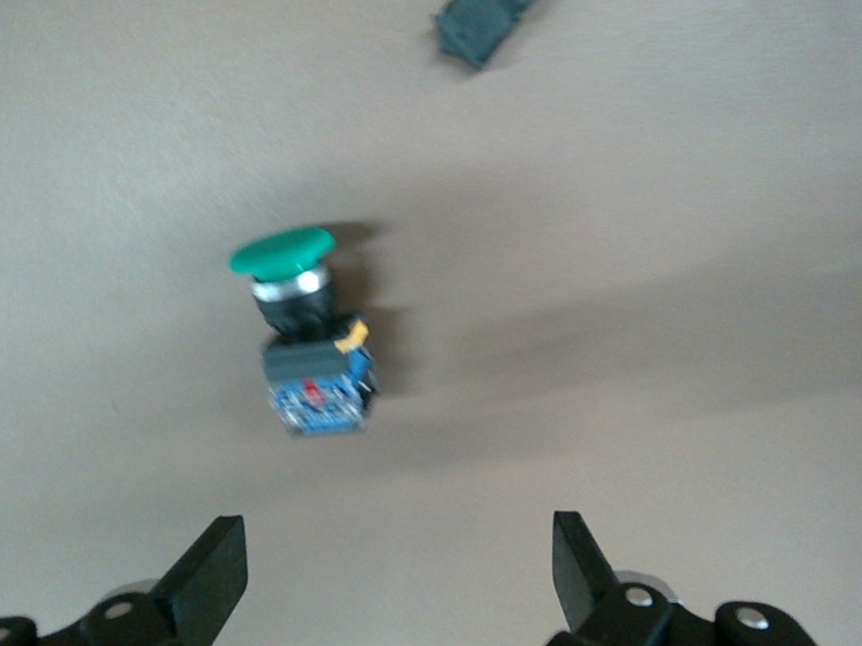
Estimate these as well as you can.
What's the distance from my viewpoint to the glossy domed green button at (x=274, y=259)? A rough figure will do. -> 19 cm
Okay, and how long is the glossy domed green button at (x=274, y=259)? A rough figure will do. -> 4 cm
